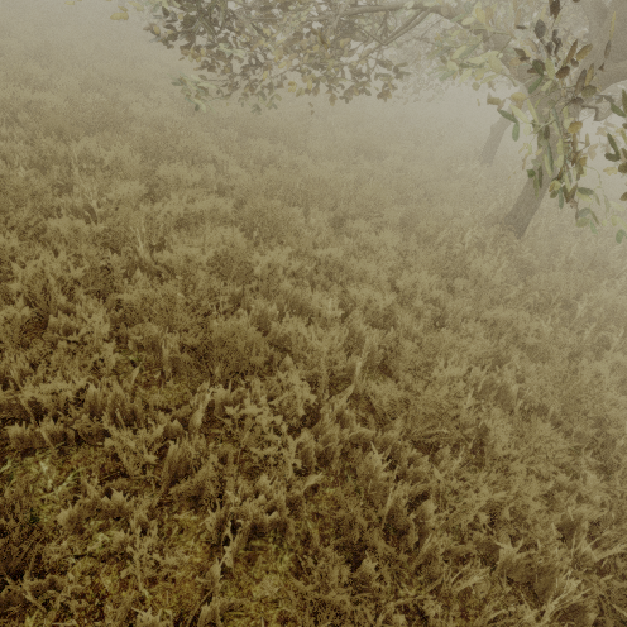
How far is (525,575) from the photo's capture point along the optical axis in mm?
3045

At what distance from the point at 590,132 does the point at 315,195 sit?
3133 centimetres

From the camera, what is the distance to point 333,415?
3.53m

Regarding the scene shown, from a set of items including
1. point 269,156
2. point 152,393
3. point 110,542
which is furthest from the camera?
point 269,156

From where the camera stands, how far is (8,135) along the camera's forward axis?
248 inches

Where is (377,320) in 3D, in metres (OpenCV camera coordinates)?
(0.78, 0.07, 4.93)

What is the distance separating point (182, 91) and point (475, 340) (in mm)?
5834

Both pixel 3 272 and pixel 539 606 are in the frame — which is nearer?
pixel 539 606

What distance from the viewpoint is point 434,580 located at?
115 inches

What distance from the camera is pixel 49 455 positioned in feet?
9.77

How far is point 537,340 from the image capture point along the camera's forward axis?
15.5ft

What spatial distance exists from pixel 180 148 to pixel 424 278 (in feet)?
16.0

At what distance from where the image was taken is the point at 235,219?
19.1 feet

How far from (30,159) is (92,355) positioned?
4.09m

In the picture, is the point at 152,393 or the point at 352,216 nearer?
the point at 152,393

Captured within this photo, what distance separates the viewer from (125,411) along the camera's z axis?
10.6ft

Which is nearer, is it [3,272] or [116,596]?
[116,596]

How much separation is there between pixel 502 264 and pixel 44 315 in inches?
226

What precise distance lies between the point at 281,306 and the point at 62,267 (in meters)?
2.21

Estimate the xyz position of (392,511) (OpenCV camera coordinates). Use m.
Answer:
(0.60, 1.48, 3.14)

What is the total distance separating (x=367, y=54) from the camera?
258 inches

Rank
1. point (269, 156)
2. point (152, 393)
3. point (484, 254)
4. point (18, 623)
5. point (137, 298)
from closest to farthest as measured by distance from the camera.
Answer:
1. point (18, 623)
2. point (152, 393)
3. point (137, 298)
4. point (484, 254)
5. point (269, 156)

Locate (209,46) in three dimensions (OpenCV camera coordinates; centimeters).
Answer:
(-164, -423, 615)
